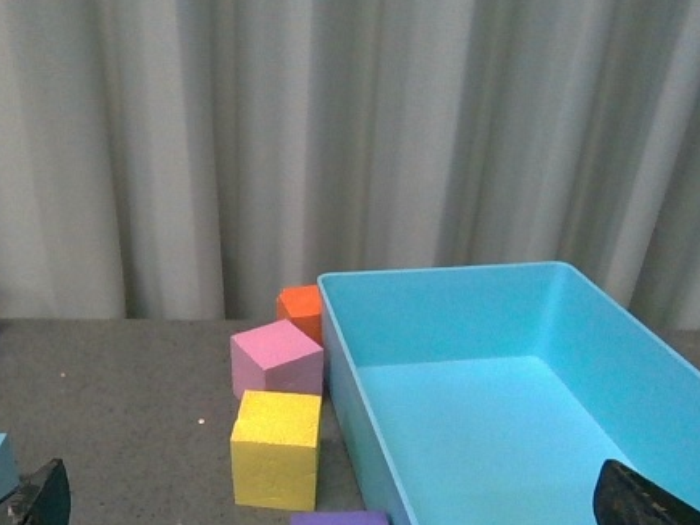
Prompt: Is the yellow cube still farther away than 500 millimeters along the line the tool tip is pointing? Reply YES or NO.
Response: NO

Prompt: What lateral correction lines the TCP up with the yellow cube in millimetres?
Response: Left 4 millimeters

